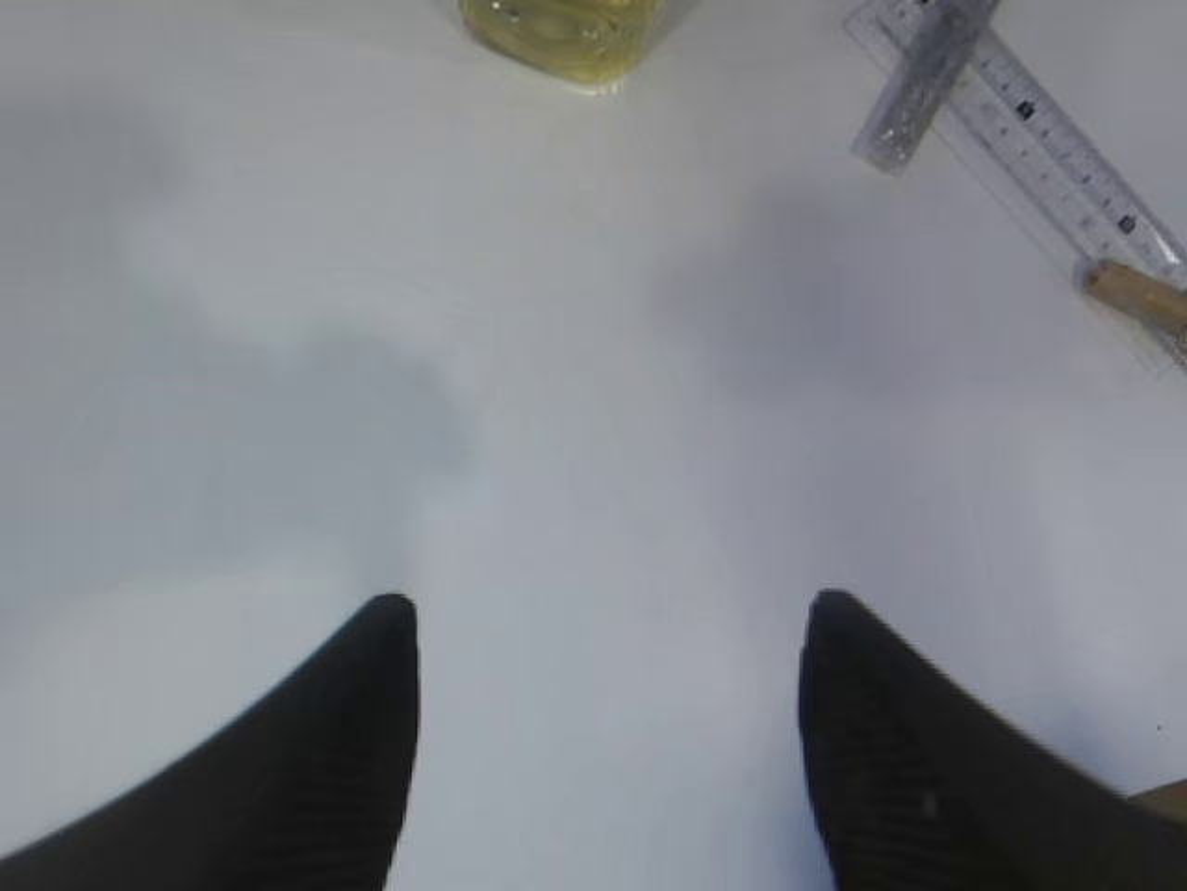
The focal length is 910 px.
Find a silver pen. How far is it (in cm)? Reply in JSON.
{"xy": [924, 84], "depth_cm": 31.2}
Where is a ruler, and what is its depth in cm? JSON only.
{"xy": [1048, 149], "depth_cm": 31.6}
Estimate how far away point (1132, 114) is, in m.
0.324
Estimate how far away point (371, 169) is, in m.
0.288
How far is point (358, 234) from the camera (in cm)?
28.6
